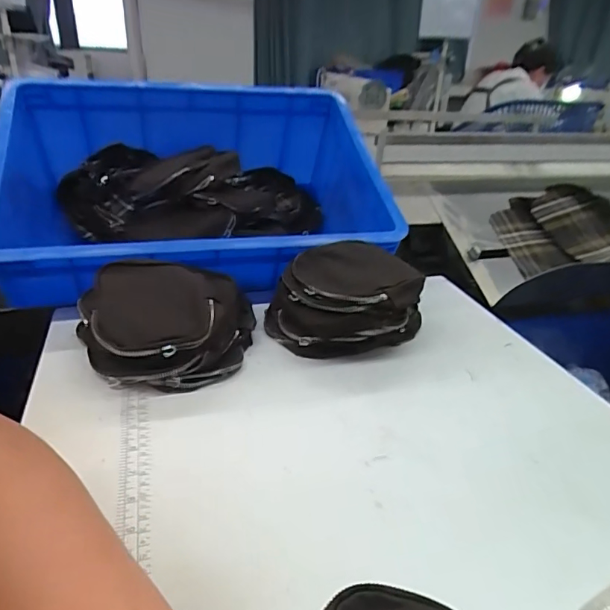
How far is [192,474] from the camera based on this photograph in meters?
0.38

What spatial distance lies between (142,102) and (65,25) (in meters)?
1.79

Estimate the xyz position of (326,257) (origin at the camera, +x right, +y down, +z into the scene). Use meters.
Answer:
(0.024, -0.054, 0.538)

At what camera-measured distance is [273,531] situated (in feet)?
1.21

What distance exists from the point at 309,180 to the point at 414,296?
0.51 m

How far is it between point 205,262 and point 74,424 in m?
0.24

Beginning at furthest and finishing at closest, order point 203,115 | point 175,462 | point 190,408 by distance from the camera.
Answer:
point 203,115 → point 190,408 → point 175,462

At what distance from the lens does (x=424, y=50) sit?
2.16 m

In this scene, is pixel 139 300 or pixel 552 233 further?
pixel 552 233

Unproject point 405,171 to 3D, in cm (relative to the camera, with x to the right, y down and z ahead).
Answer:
(23.5, -31.3, 110.6)

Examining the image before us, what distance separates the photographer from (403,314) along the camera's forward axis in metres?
0.51

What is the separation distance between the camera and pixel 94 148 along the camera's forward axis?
2.549 ft

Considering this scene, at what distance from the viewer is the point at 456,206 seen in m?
0.99

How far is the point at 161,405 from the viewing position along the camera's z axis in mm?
420

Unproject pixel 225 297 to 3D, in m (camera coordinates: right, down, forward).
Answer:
(-0.083, -0.008, 0.494)

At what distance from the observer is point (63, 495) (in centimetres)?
25.9

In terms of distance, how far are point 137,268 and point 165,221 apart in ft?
0.68

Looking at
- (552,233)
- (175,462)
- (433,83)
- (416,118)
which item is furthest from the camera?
(433,83)

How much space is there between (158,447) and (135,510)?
0.06m

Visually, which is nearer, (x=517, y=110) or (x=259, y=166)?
(x=259, y=166)

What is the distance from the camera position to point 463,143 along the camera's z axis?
3.710ft

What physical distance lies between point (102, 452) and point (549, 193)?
102.5 cm

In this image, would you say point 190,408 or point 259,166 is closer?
point 190,408
